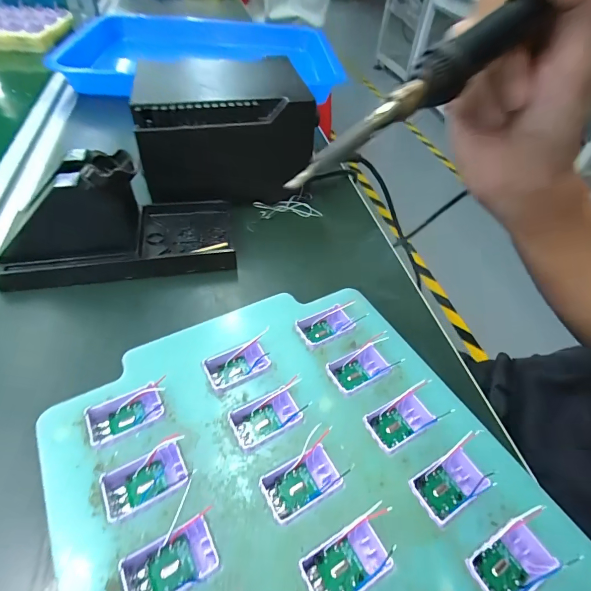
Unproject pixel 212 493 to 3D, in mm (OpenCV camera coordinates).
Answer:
(-33, 80, 146)

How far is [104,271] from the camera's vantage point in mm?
251

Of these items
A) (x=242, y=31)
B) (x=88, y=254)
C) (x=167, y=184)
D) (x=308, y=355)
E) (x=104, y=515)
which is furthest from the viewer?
(x=242, y=31)

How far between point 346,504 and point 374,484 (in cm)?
1.5

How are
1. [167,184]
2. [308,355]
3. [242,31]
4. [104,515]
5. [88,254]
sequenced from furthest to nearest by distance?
[242,31], [167,184], [88,254], [308,355], [104,515]

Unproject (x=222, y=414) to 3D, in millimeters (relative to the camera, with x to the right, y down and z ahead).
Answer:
(-34, 56, 168)

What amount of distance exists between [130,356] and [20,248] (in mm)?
126

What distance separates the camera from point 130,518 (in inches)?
5.42

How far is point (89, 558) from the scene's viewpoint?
0.13m

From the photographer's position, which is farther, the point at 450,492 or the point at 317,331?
the point at 317,331

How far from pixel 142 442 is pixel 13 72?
0.77m

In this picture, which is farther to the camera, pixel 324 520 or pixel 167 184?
pixel 167 184

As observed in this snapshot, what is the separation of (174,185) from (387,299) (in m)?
0.20

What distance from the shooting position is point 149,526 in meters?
0.14

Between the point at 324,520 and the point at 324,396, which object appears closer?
the point at 324,520

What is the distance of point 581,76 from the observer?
160 millimetres

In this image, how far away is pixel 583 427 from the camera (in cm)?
31.8

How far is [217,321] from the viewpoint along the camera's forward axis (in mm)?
204

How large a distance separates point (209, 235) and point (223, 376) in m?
0.14

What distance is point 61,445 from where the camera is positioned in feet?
0.50

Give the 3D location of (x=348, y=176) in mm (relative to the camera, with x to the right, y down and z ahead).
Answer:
(57, -127, 384)

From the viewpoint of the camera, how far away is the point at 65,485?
0.14 metres

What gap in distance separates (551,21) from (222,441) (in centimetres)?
22.9
